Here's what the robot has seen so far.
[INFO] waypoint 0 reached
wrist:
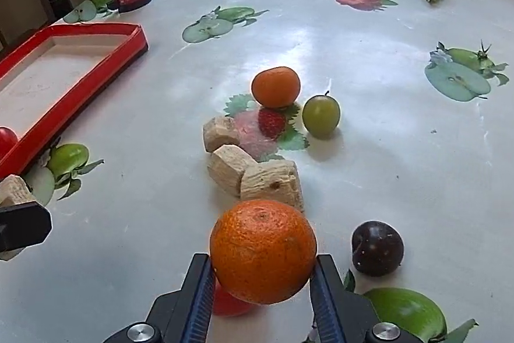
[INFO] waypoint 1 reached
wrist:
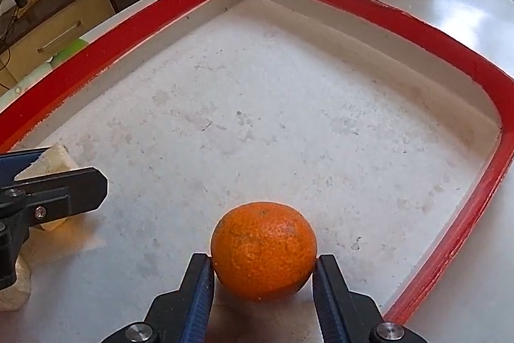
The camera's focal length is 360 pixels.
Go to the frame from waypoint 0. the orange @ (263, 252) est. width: 0.035m
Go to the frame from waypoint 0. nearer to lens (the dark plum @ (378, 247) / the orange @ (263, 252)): the orange
